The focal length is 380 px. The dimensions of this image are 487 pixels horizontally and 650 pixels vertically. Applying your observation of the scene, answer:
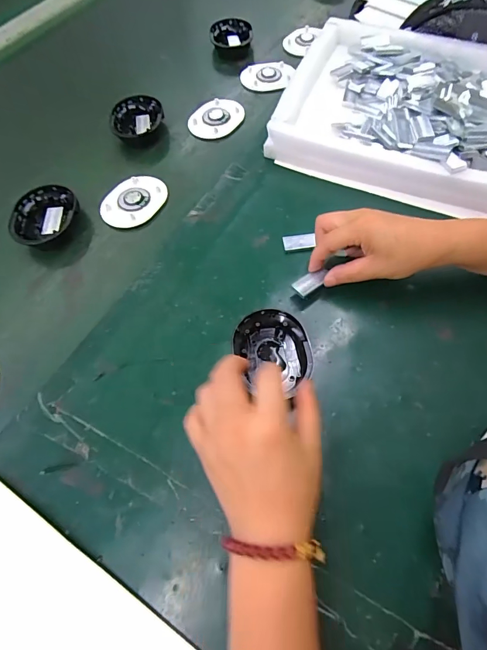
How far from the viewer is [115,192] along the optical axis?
0.491 meters

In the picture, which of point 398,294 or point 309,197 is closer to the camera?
point 398,294

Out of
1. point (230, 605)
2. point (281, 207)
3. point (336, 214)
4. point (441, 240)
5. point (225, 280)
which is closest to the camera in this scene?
point (230, 605)

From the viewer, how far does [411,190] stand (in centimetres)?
44.8

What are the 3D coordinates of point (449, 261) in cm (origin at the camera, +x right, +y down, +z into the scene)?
(19.9, -6.2, 34.3)

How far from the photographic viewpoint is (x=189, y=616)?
0.293 metres

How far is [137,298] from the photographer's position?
419 mm

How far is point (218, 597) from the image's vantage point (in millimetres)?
299

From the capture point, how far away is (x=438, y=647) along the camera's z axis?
0.870 ft

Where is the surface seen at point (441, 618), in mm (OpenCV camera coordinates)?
(147, 214, 273)

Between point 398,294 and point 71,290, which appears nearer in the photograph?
point 398,294

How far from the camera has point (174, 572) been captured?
307 mm

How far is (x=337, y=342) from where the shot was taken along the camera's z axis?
376 mm

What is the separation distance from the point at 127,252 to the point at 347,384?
0.286 m

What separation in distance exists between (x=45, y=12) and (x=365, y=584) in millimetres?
972

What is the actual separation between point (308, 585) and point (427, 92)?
56.6cm

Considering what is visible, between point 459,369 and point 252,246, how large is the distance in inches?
10.14

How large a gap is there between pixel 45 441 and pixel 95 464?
0.051 meters

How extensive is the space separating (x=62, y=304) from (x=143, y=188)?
7.02 inches

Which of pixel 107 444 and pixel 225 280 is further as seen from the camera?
pixel 225 280

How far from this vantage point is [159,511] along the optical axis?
32.8 centimetres

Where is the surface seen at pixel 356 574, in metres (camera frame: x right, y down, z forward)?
(0.088, 0.192, 0.291)

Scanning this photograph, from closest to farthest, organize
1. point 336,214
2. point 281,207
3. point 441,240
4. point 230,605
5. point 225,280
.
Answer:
point 230,605, point 441,240, point 336,214, point 225,280, point 281,207
